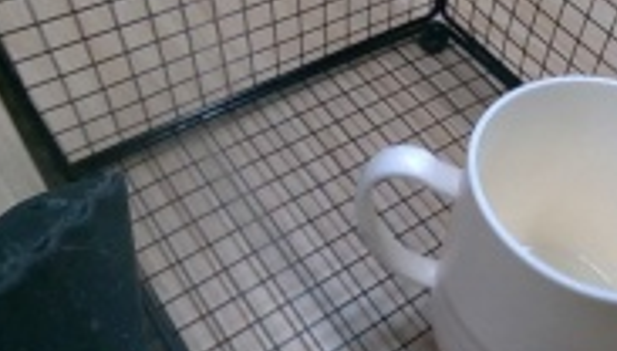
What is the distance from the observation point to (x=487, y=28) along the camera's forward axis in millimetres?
372

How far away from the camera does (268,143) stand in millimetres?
328

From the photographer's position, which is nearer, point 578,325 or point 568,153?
point 578,325

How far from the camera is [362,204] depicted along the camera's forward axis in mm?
228

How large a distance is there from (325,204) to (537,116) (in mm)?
108

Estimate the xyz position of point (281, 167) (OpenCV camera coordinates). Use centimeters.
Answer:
(-1.0, -0.4, 32.0)

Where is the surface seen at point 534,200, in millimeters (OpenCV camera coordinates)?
(83, 9, 259)

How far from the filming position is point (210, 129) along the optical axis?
33.3cm

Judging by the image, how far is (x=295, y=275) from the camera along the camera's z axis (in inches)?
11.31

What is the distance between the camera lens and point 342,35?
14.73 inches

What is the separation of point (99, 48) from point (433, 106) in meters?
0.16

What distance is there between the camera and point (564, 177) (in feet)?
0.81

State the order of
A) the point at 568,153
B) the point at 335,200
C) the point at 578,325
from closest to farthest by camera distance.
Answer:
the point at 578,325, the point at 568,153, the point at 335,200

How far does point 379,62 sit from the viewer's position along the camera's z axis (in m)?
0.36

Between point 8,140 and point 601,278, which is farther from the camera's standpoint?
point 8,140

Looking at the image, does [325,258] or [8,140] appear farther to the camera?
[8,140]

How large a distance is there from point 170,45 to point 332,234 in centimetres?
13.7

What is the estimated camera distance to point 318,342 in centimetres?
27.0

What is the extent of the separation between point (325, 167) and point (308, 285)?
0.189 feet

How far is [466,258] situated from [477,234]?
0.01m

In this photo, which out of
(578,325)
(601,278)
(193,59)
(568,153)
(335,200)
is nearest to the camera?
(578,325)

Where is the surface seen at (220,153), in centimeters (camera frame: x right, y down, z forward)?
(-3.6, -1.0, 32.5)

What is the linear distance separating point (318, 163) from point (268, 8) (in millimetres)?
108
